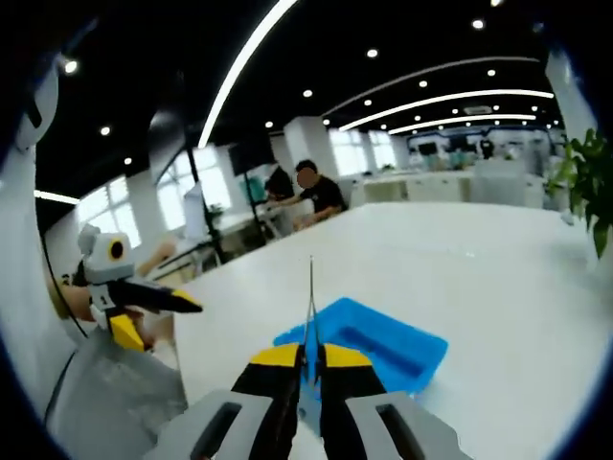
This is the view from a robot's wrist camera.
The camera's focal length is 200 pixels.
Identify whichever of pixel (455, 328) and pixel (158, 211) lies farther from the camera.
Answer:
Pixel (158, 211).
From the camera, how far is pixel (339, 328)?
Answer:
About 281 mm.
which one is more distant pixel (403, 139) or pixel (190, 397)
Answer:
Pixel (403, 139).
